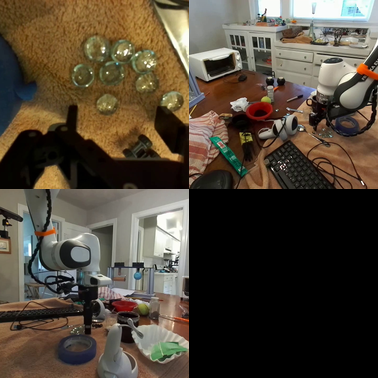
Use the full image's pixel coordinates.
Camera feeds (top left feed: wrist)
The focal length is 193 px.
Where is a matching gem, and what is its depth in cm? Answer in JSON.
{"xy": [171, 100], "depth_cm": 16.4}
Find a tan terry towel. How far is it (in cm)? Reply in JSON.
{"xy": [48, 52], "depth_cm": 14.9}
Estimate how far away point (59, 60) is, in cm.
15.1
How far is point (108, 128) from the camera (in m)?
0.17
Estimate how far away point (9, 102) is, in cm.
13.9
